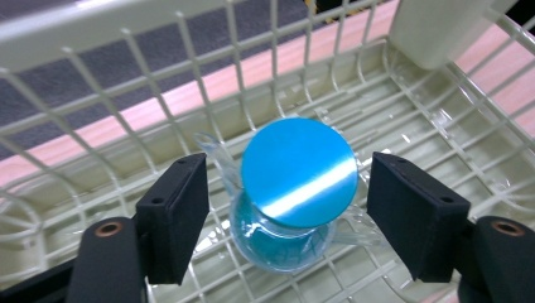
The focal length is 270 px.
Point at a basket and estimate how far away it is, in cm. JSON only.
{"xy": [447, 116], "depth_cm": 25.1}
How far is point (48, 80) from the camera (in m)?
1.052
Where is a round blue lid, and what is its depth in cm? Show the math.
Position in the image: (299, 178)
Opposite edges: (259, 131), (340, 213)
Size in pixels = √((340 − 259)² + (213 − 131)²) = 115 px
Actual size ≈ 4.2 cm
Depth = focal length × actual size / size in pixels = 270 × 4.2 / 115 = 9.9 cm
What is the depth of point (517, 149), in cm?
21.5
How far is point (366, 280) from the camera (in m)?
0.191
